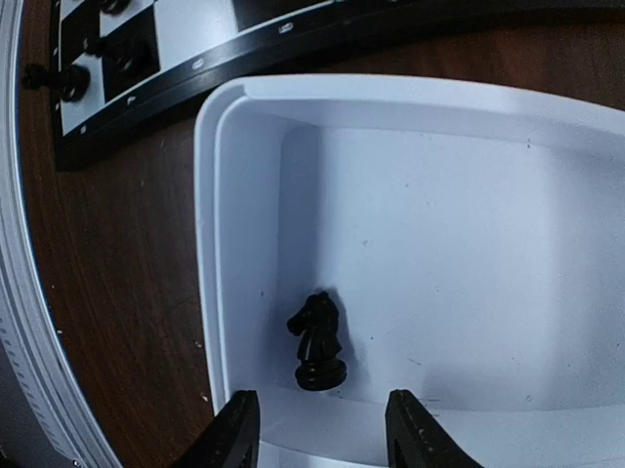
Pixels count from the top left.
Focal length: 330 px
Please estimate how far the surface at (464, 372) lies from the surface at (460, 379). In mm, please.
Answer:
3 mm
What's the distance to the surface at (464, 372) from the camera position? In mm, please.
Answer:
102 mm
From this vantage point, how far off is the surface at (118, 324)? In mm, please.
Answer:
146 mm
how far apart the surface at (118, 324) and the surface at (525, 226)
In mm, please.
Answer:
184 mm
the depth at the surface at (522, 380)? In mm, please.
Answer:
97 mm
